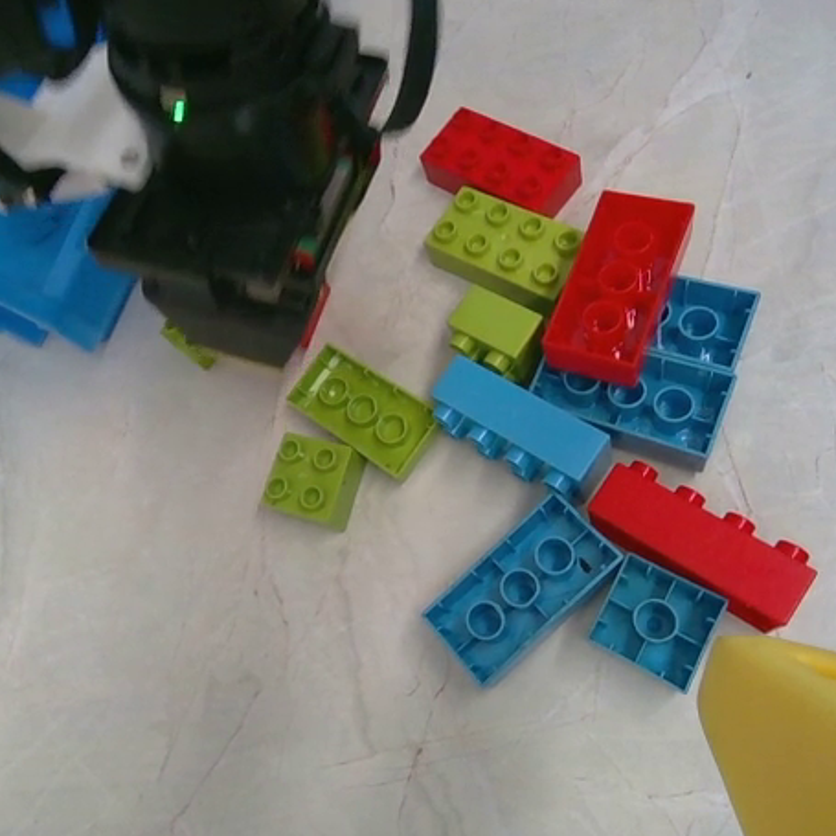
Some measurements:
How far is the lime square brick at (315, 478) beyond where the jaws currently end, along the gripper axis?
17.7 cm
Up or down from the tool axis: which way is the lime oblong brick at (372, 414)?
Down
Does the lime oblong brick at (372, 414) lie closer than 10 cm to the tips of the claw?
No
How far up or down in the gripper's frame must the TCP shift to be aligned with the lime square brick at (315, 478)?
Down 8.1 cm
